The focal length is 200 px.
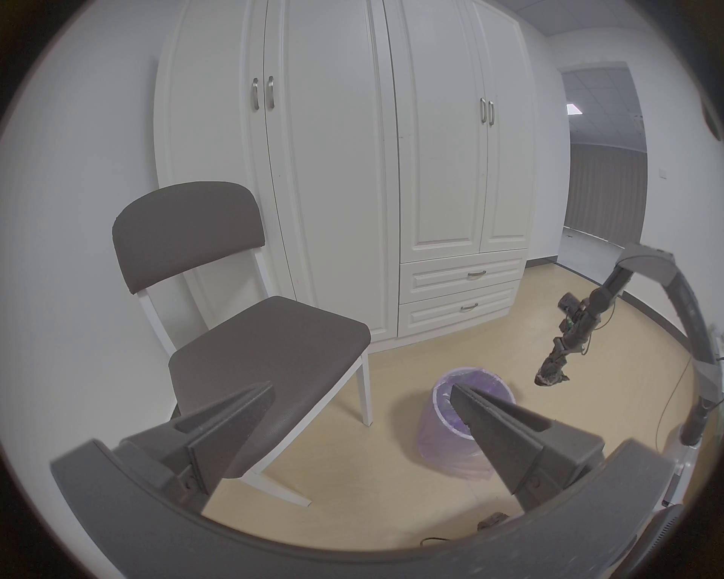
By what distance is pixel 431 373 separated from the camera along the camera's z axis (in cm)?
78.0

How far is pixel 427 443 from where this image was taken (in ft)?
1.40

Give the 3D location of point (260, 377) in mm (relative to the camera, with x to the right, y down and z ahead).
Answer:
(-175, 154, 304)

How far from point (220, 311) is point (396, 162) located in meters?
0.81

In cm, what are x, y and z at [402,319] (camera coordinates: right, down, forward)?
(19.0, 13.0, 85.3)

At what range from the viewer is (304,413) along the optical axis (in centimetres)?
26.3

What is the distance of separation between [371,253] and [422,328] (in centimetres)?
46.4

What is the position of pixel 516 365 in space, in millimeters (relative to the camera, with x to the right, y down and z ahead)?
(736, 354, 730)

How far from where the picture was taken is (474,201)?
67.5 cm

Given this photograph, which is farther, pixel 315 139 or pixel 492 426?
pixel 315 139

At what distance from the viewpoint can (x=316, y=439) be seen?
1.829ft

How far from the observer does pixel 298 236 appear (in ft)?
1.97

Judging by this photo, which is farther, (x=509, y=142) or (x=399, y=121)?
(x=509, y=142)

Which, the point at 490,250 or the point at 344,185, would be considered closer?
the point at 344,185

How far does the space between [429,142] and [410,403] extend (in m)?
0.94

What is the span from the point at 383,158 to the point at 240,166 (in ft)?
1.44

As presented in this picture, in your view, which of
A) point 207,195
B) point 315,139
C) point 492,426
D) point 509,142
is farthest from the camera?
point 509,142

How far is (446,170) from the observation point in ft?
1.97

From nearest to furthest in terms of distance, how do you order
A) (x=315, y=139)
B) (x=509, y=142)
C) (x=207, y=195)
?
(x=207, y=195) < (x=315, y=139) < (x=509, y=142)

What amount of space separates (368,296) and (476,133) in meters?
0.77

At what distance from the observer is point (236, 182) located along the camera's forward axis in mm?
478

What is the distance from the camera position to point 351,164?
1.760ft

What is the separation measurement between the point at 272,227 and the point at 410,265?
512 millimetres
